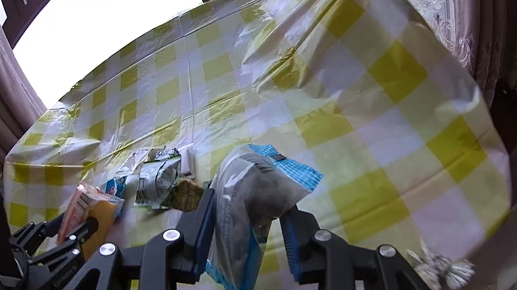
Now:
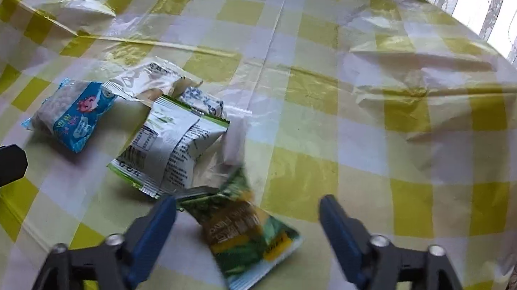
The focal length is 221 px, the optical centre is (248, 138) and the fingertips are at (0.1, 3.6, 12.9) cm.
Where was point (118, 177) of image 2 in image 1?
[142, 213]
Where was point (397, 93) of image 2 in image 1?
[277, 65]
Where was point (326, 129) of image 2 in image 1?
[239, 123]
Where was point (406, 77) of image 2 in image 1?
[278, 50]
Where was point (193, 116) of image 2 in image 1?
[161, 162]
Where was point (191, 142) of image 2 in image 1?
[163, 172]
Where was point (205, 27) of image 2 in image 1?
[154, 115]
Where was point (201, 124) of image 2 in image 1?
[166, 163]
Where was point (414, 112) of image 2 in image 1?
[294, 66]
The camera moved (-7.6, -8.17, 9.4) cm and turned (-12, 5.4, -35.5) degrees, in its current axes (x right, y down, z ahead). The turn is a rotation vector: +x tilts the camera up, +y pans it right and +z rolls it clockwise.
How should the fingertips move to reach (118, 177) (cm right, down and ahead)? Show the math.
In image 1: (142, 213)
Lens distortion: too large to triangulate
Depth: about 13.6 cm
Right of the camera: about -9.3 cm
Down from the camera: about 2.9 cm
From the fingertips = (right, down, depth) - fingertips = (-9.3, 2.9, 13.6) - (0.1, 3.6, 12.9) = (-9.4, -0.7, 0.7) cm
Between the fingers? no
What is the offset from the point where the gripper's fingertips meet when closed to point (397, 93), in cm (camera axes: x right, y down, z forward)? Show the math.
In image 1: (277, 65)
Lens distortion: too large to triangulate
Depth: about 20.6 cm
Right of the camera: about 17.0 cm
Down from the camera: about -5.1 cm
From the fingertips = (right, down, depth) - fingertips = (17.0, -5.1, 20.6) - (0.1, 3.6, 12.9) = (16.9, -8.7, 7.7) cm
Between the fingers? no
